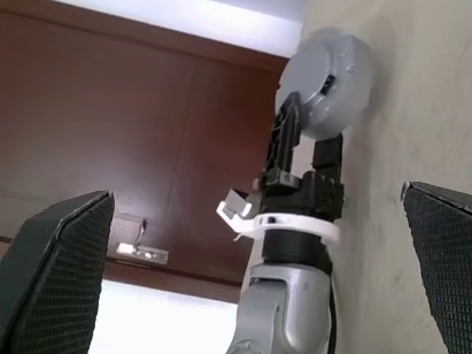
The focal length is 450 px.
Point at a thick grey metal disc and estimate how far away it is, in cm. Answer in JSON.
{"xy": [331, 68], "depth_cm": 35.4}
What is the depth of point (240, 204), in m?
0.380
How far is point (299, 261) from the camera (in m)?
0.325
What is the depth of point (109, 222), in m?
0.102
